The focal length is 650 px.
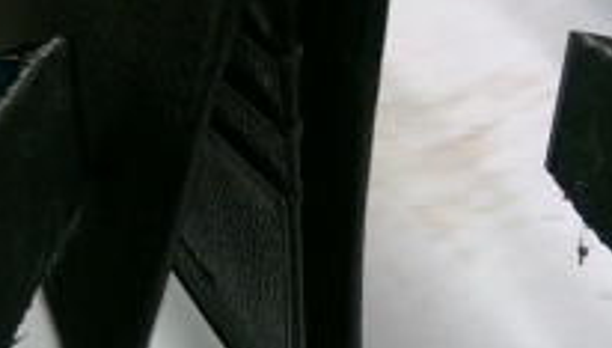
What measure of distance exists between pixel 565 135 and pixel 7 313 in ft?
0.296

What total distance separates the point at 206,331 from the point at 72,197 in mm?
107

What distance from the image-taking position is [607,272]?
204mm

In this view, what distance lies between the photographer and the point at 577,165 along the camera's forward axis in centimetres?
10.7

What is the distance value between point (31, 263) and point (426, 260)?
15.1 centimetres

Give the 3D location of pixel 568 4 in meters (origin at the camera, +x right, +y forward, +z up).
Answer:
(0.125, 0.308, 0.081)

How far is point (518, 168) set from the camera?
0.238 meters

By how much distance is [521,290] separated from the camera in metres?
0.203

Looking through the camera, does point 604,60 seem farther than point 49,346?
No

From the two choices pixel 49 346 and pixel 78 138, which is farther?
pixel 49 346

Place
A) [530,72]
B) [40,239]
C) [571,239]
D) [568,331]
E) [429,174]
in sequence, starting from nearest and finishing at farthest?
[40,239] < [568,331] < [571,239] < [429,174] < [530,72]

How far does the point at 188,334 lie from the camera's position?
0.671 ft

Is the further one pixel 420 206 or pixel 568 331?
pixel 420 206

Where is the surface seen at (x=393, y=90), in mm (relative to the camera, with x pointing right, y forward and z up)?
(37, 278, 36)

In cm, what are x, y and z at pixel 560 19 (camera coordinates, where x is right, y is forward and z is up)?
(11.7, 30.0, 7.2)

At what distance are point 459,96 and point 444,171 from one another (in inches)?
1.73

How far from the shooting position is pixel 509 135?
250mm

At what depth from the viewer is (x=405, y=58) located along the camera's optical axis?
11.55 inches

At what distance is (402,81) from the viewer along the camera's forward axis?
0.282 meters

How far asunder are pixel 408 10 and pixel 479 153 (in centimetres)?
10.7

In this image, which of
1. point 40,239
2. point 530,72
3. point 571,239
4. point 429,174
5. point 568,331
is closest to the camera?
point 40,239

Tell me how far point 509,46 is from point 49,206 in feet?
0.805

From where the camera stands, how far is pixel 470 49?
292 millimetres
